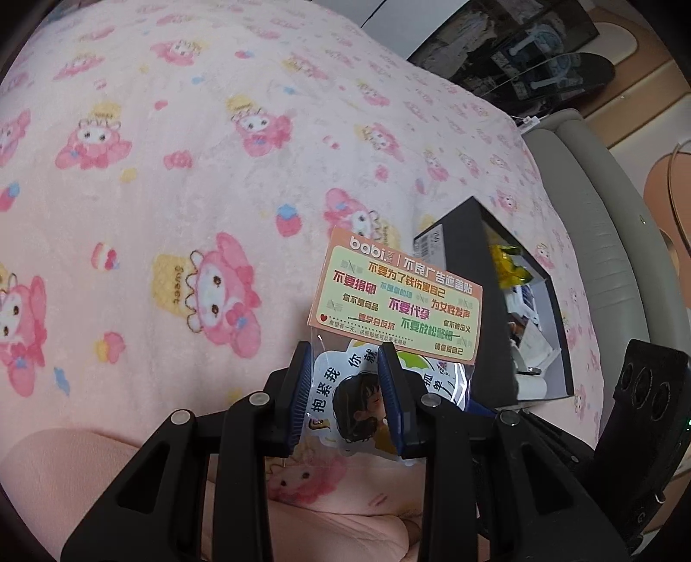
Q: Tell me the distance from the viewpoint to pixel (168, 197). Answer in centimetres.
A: Around 18 centimetres.
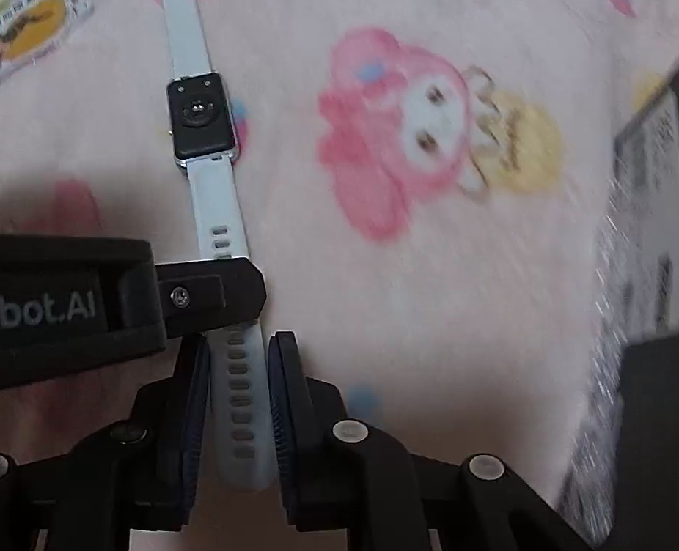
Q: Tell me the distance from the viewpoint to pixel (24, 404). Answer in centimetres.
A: Around 13 centimetres.
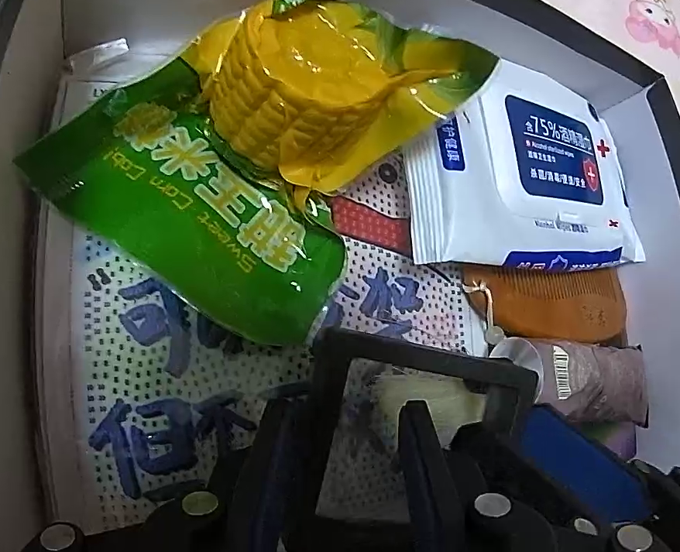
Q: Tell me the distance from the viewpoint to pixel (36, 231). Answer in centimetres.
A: Around 12 centimetres.
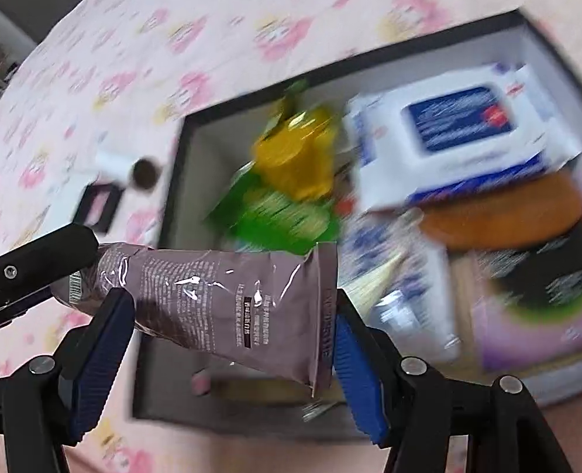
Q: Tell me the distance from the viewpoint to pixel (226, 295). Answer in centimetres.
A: Around 11 centimetres.
